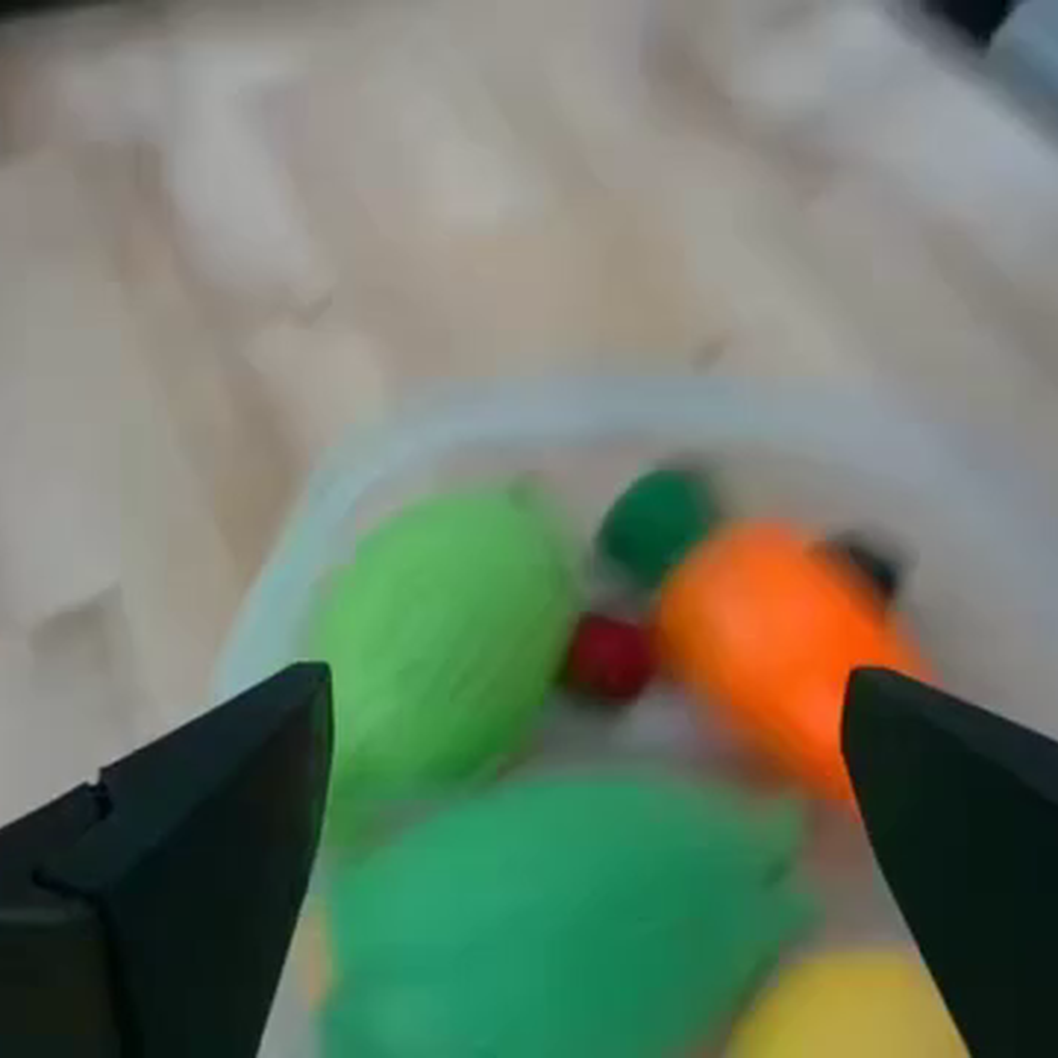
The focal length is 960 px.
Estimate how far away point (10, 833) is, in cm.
6.7
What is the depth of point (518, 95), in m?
0.413
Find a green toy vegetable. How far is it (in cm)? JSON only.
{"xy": [565, 927], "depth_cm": 15.7}
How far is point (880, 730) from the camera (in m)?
0.098
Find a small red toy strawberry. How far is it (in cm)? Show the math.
Pixel: (609, 645)
Edge pixels: (571, 647), (651, 674)
Size in the image = √((651 − 571)² + (674 − 647)²) = 84 px
True size ≈ 1.9 cm
Depth = focal length × true size / size in the image = 960 × 1.9 / 84 = 21.7 cm
